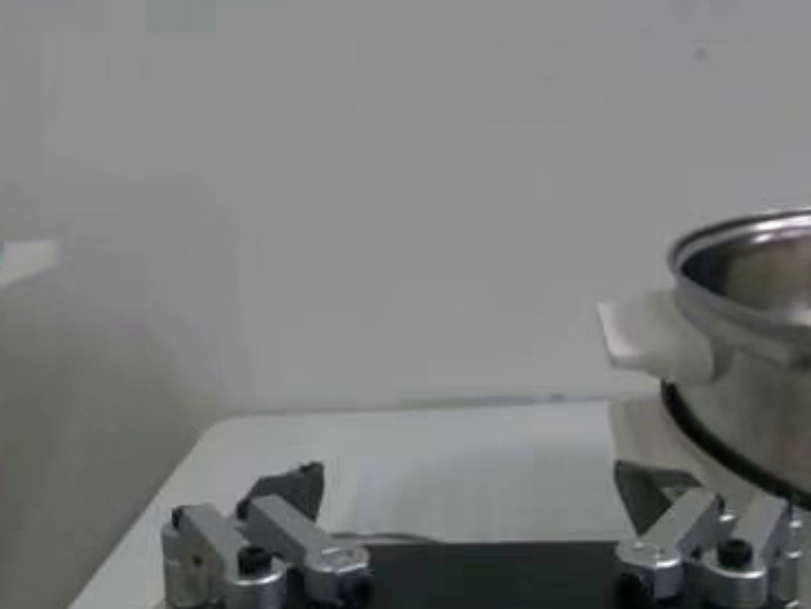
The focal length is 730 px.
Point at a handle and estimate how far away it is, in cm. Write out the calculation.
Position in the image: (655, 345)
Edge pixels: (609, 353), (699, 332)
Apparent size = √((699 − 609)² + (353 − 332)²) = 92 px
Actual size ≈ 4.1 cm
Depth = focal length × actual size / apparent size = 730 × 4.1 / 92 = 32.5 cm
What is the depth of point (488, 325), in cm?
72.2
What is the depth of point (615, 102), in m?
0.652
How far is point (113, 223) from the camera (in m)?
0.715
